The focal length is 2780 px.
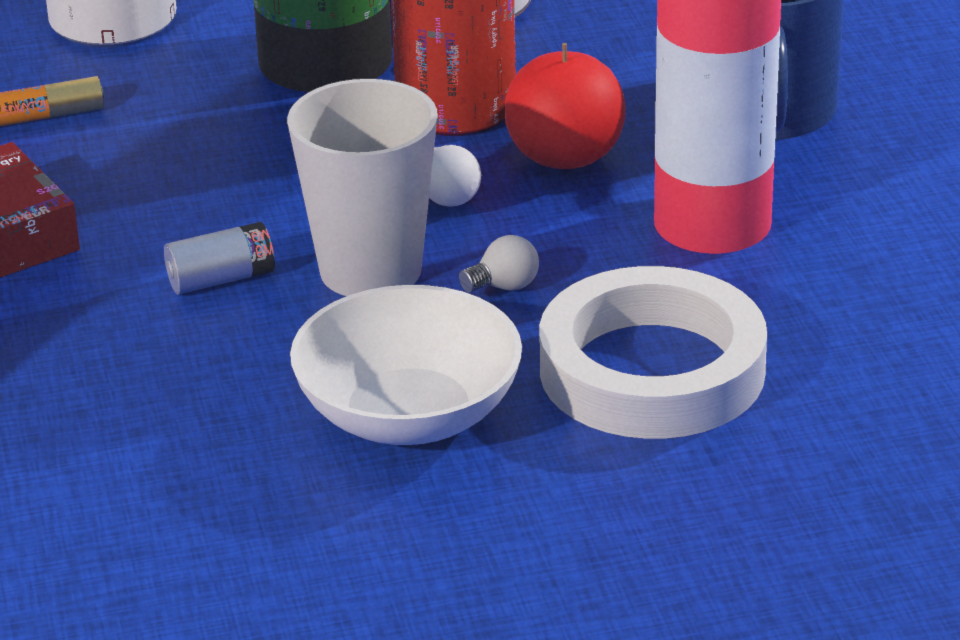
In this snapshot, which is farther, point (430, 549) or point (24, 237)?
point (24, 237)

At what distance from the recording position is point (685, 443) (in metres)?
1.274

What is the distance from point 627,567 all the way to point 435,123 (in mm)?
258

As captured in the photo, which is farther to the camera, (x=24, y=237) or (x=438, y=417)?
(x=24, y=237)

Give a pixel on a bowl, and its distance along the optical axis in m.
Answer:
[406,362], 1.322 m

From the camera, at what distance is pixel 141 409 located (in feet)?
4.283

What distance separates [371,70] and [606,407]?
350 millimetres

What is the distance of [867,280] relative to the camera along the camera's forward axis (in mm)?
1380

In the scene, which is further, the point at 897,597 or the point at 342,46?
the point at 342,46

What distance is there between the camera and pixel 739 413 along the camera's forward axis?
129.0 cm

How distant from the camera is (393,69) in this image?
5.132ft

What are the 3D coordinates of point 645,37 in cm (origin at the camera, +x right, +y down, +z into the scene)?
(9.5, -16.1, 158.8)

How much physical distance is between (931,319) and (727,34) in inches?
6.73

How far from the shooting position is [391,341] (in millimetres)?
1324

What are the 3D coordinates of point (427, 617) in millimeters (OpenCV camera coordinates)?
(-22, 126, 1179)

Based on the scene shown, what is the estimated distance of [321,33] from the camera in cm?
152.4

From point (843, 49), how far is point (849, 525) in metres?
0.427

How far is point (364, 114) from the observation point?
1.382 meters
